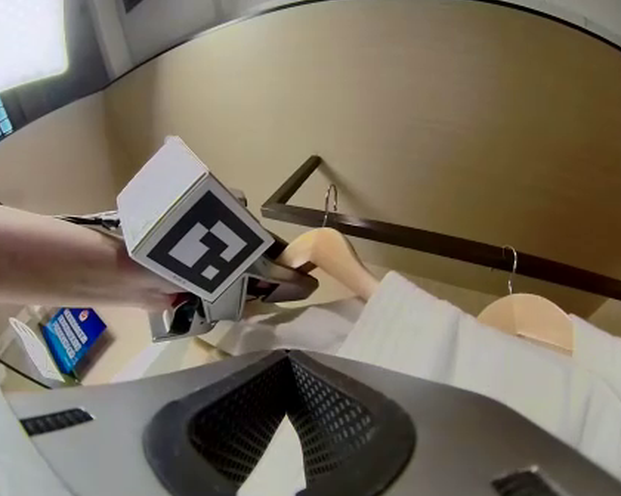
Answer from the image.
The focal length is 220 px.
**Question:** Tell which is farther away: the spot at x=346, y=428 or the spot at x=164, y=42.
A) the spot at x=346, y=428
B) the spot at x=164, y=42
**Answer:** B)

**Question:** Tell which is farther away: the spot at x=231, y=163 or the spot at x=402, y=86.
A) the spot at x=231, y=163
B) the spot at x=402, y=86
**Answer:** A)

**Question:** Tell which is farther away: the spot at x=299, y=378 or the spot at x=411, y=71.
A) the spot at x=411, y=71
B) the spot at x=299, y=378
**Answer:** A)

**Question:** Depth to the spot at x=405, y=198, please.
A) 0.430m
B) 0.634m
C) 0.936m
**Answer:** A)

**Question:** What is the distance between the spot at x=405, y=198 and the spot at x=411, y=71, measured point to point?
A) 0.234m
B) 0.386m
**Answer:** A)

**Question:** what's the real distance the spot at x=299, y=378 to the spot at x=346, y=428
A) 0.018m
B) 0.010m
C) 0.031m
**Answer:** C)

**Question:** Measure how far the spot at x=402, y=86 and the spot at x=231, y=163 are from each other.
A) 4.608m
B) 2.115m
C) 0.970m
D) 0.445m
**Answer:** D)

